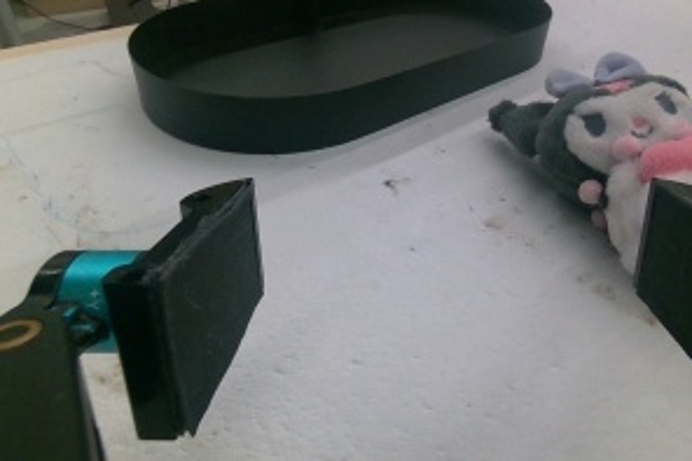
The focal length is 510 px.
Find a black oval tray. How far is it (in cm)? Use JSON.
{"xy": [265, 80], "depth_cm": 30.8}
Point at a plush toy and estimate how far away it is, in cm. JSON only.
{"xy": [616, 136], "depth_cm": 19.6}
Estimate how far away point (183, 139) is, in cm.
25.0
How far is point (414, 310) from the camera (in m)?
0.18
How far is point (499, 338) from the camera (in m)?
0.17
